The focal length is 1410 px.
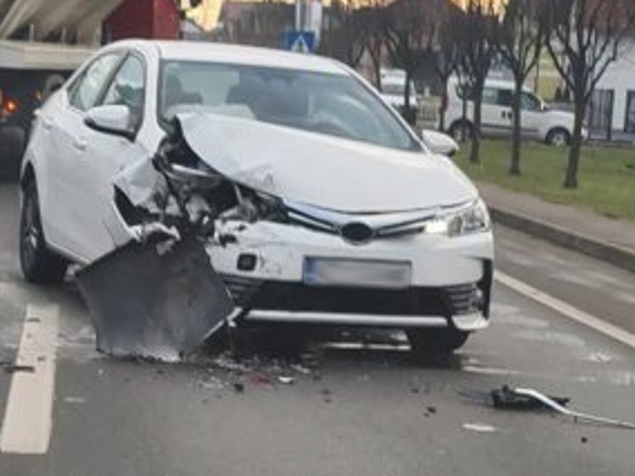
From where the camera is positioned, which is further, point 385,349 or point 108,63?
point 108,63

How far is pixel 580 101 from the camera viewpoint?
21908mm

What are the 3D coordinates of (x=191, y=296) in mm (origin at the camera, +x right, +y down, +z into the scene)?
(-636, 291, 7085)

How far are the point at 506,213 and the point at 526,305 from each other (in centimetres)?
704

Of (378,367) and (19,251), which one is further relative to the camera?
(19,251)

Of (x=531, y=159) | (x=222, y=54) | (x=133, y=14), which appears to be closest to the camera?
(x=222, y=54)

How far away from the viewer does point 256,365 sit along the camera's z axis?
7.14 metres

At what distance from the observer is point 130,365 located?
6.95m

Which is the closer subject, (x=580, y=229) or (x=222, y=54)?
(x=222, y=54)

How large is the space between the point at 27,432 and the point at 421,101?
39.2m

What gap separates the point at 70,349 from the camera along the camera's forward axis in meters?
7.22

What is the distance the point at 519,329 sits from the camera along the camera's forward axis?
353 inches

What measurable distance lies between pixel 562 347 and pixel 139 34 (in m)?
12.6

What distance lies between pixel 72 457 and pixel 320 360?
2228 mm

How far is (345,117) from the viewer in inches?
332

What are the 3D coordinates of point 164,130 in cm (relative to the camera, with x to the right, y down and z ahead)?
(-85, -59, 774)

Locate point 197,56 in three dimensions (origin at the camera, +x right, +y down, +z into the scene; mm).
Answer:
(-757, -1145, 8868)

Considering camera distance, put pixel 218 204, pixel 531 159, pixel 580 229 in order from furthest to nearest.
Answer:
pixel 531 159
pixel 580 229
pixel 218 204

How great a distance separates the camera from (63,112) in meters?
9.39

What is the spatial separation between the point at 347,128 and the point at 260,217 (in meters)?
1.50

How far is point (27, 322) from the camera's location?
7.85 metres

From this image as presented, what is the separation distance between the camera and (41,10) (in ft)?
54.2

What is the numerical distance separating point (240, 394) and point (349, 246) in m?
0.93
